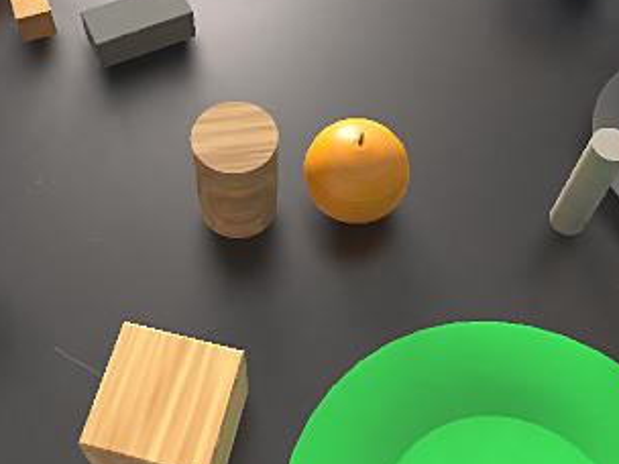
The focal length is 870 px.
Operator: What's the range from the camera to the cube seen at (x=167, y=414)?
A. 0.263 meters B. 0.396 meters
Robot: B
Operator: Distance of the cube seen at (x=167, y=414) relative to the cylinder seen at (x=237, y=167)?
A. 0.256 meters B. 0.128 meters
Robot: B
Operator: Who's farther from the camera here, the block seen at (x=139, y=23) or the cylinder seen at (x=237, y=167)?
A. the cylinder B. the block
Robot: B
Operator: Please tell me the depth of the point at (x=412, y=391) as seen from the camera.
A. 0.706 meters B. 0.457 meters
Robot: B
